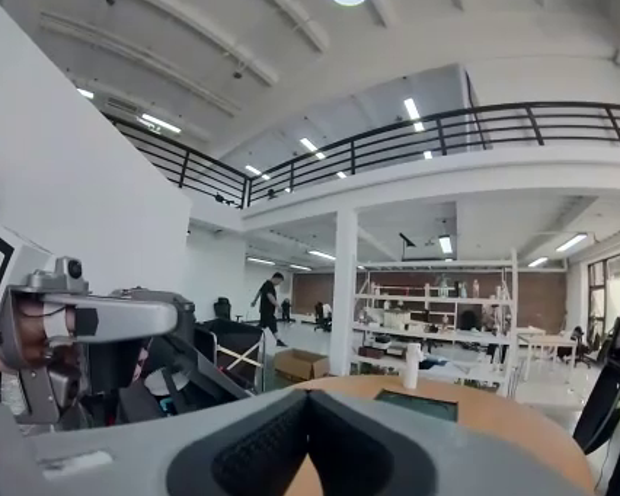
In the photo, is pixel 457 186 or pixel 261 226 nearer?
pixel 457 186

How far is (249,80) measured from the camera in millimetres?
4455

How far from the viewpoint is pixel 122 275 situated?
4.563 ft

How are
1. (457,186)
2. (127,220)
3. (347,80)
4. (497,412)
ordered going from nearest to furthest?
(497,412) < (127,220) < (457,186) < (347,80)

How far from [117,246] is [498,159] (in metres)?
3.702

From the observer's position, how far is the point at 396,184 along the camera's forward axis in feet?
8.805

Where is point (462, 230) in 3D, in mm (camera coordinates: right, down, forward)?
(2766, -379, 3579)

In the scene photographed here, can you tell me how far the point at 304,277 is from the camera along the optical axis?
6.561 m

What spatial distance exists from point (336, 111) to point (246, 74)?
2.320 m

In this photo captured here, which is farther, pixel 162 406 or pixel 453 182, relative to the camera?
pixel 453 182

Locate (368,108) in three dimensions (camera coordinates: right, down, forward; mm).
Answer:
(1391, -3377, 4835)

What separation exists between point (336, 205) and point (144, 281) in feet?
8.203

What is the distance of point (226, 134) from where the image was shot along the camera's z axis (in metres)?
5.561

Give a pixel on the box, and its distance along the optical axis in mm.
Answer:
(424, 405), 498 mm

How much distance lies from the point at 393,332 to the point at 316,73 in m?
4.987

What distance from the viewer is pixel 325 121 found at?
18.374 ft

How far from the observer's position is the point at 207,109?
16.824 ft

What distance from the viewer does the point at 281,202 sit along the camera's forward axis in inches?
143.94
